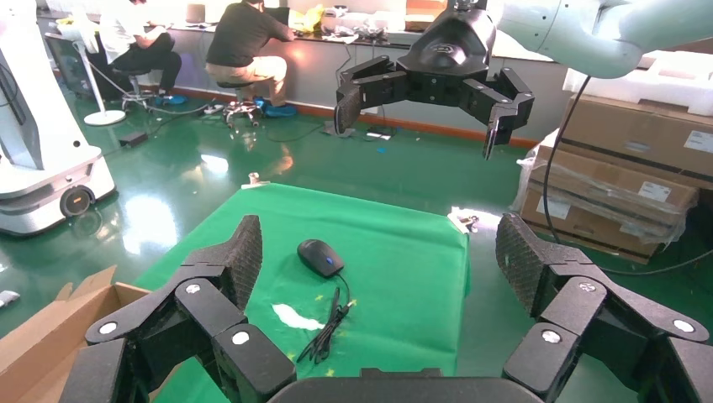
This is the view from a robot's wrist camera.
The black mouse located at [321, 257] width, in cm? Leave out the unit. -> 5.9
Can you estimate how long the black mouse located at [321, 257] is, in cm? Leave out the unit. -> 9.8
